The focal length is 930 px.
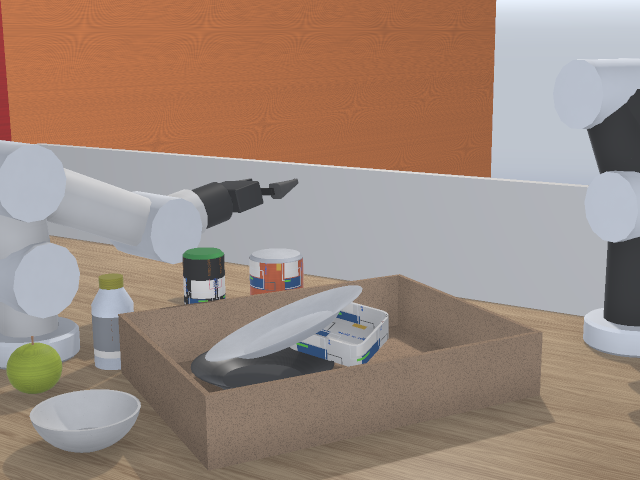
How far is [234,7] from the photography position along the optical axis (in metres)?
4.588

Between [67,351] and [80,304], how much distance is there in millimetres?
266

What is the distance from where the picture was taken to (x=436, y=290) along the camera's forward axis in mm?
1216

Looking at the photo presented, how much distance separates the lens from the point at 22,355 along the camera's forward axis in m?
1.051

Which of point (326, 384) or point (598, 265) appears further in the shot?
point (598, 265)

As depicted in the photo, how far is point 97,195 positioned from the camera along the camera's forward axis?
121.9cm

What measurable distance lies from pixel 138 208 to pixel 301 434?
48.7 cm

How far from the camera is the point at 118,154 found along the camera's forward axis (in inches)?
75.63

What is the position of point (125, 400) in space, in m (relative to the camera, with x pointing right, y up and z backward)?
(-0.203, -0.168, -0.973)

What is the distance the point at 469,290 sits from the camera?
60.74 inches

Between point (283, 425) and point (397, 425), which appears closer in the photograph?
point (283, 425)

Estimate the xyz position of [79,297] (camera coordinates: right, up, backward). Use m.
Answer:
(-0.381, -0.091, -1.475)

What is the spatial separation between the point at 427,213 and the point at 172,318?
1.851 feet

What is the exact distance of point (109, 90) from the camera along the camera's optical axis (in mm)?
4166

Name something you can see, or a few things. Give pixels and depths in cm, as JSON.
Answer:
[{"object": "bottle", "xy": [108, 320], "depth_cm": 113.5}, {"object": "bowl", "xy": [85, 416], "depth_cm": 97.6}]

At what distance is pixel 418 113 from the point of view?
5.691m

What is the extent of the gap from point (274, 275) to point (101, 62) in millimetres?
3125

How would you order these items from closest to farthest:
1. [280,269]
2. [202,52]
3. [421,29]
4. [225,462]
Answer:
[225,462]
[280,269]
[202,52]
[421,29]
